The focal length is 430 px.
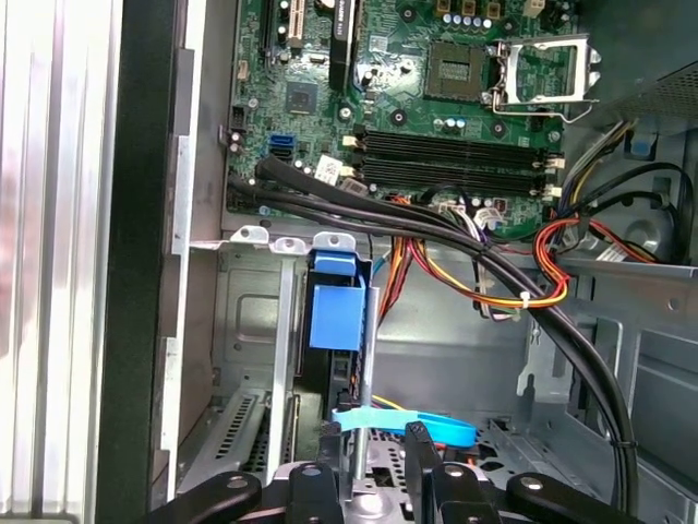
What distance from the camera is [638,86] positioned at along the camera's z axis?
259mm

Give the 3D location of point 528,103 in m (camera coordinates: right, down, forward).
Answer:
(0.128, -0.117, 0.305)

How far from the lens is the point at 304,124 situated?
0.31 metres

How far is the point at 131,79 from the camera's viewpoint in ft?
0.50

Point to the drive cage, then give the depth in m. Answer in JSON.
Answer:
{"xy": [245, 326], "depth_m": 0.331}

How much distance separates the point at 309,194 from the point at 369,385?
11.6cm

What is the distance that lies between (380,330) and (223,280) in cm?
12.7

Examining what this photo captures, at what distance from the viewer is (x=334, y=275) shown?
0.18 m

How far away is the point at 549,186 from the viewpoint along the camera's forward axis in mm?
310

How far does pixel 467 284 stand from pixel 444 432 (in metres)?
0.18

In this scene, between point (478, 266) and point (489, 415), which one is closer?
point (478, 266)

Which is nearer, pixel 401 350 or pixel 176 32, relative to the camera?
pixel 176 32

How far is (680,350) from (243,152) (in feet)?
0.94

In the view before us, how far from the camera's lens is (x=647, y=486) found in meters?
0.22

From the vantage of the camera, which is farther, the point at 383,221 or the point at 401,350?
the point at 401,350

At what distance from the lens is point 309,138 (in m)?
0.31

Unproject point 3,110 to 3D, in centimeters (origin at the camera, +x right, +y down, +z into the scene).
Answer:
(-25.4, -11.4, 31.3)

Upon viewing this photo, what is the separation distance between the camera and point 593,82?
0.968 ft
